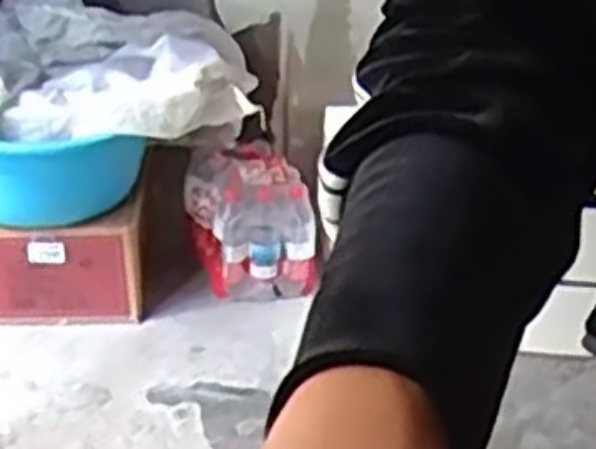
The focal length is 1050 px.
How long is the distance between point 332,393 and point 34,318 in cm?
161.7

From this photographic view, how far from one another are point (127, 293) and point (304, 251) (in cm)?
30.4

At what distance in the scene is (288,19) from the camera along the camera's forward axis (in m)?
1.80

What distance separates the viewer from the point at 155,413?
5.259 feet

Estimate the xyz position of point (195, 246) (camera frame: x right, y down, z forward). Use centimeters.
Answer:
(-18.2, 4.0, 187.2)

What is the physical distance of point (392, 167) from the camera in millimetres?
315

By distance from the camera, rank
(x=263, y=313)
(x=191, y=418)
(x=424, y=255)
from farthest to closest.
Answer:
(x=263, y=313) > (x=191, y=418) > (x=424, y=255)

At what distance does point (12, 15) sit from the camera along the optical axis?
1677mm

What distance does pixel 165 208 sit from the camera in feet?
5.88

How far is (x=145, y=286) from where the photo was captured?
176.4cm

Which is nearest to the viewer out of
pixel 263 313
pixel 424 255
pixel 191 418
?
pixel 424 255

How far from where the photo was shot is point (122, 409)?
161.7 cm

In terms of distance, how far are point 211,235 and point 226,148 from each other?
15.0 cm

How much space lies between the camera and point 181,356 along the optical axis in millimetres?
1708

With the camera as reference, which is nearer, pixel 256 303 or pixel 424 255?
pixel 424 255

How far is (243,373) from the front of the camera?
1.65m

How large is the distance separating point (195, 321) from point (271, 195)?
25.1 cm

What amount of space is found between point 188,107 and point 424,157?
4.019 feet

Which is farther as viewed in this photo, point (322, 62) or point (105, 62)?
point (322, 62)

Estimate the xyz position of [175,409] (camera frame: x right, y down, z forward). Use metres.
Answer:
(-0.186, 0.281, 1.600)

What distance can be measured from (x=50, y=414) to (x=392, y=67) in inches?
53.73

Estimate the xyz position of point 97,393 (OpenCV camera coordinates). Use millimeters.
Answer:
(-315, 265, 1660)

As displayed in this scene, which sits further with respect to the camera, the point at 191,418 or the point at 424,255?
the point at 191,418
